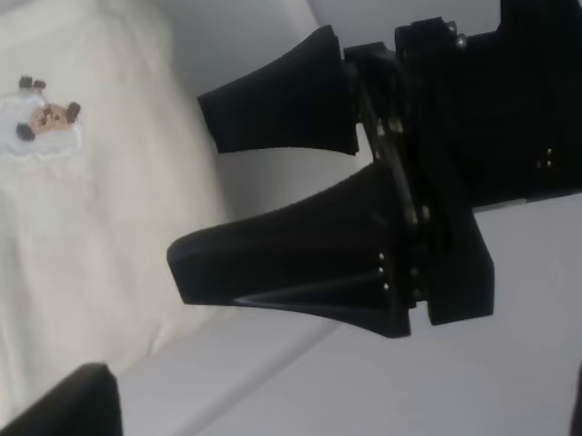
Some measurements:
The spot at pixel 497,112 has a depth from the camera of 17.9 cm.
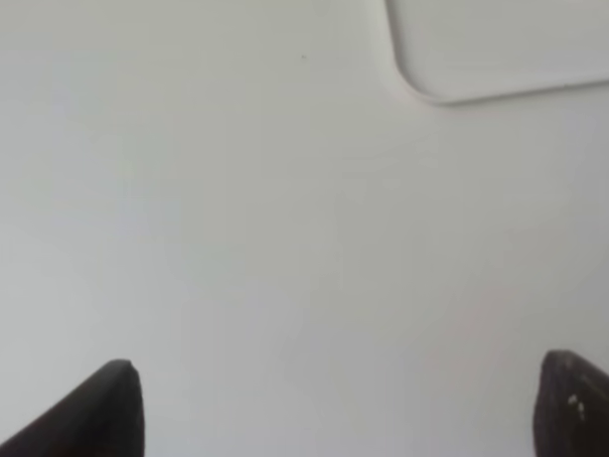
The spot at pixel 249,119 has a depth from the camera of 39.4 cm.
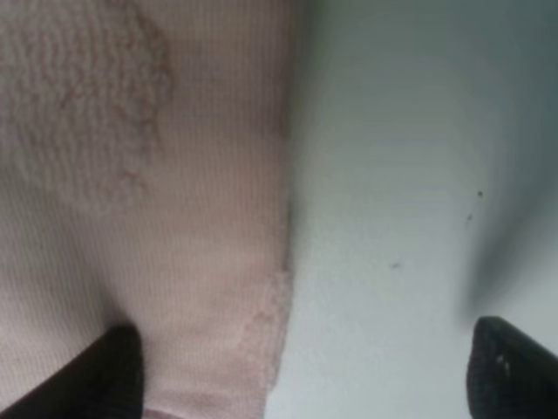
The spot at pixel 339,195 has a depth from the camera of 10.9 cm.
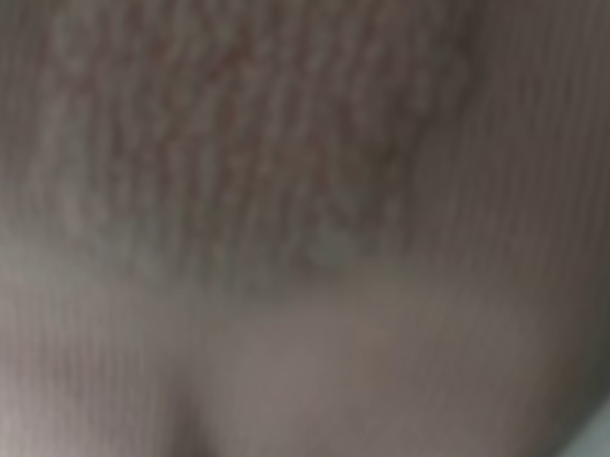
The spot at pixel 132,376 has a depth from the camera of 11.5 cm.
